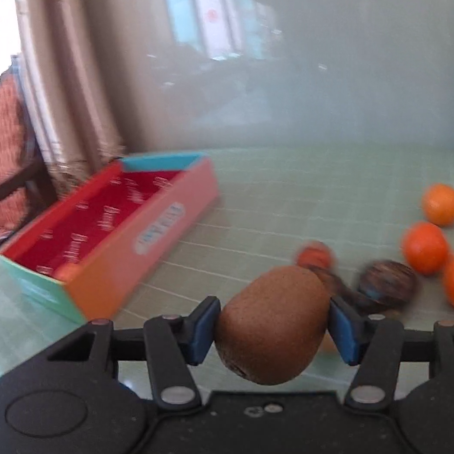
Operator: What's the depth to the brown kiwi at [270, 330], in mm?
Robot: 107 mm
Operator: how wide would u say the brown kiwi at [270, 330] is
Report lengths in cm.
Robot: 4.8 cm
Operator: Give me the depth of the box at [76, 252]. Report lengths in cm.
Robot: 35.3 cm
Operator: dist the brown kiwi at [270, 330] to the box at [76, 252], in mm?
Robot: 351 mm
